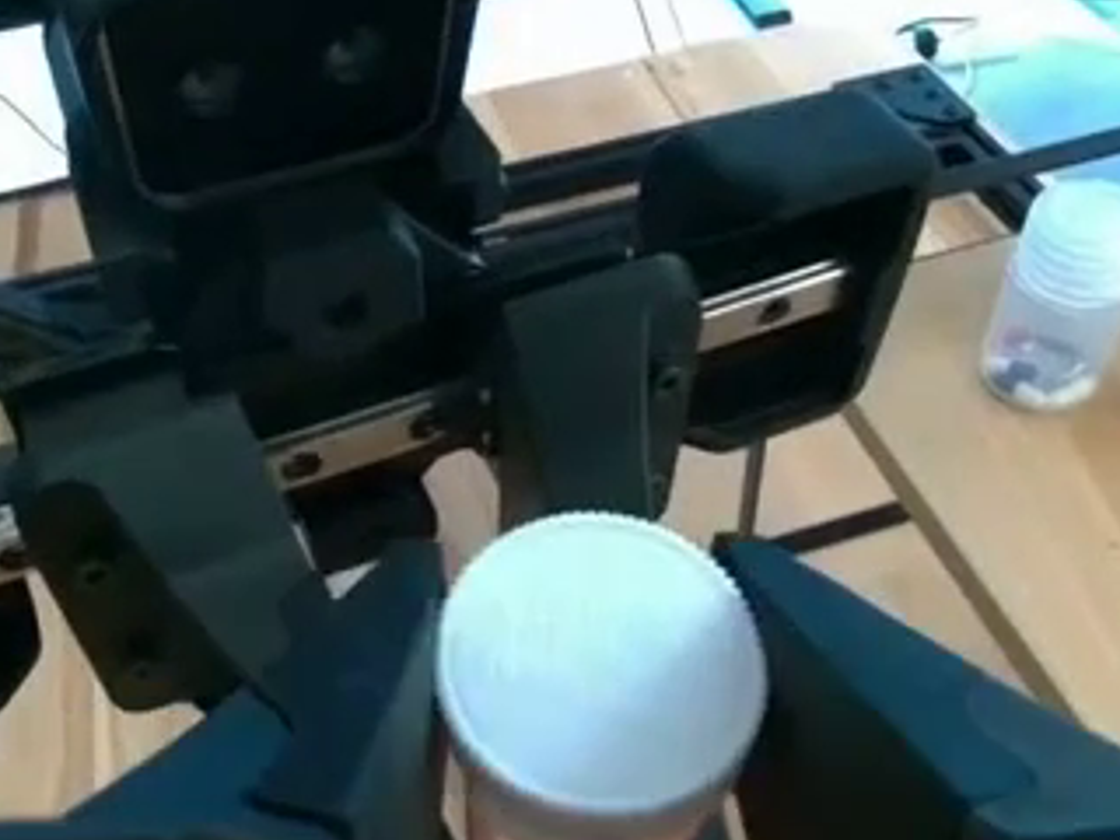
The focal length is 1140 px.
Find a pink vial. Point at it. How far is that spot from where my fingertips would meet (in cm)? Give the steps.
Where the fingertips would meet: at (593, 583), depth ≈ 10.9 cm
Pink vial: at (603, 680), depth ≈ 8.8 cm
Forward = object depth − fingertip depth = 8.8 − 10.9 = -2.1 cm
Right of the fingertips ≈ -0.1 cm
Down from the fingertips ≈ 0.4 cm
Straight-line distance = √(forward² + right² + down²) = √((-2.1)² + (-0.1)² + 0.4²) = 2.1 cm
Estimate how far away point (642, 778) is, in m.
0.083
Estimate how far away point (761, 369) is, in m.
0.183
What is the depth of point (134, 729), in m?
0.448
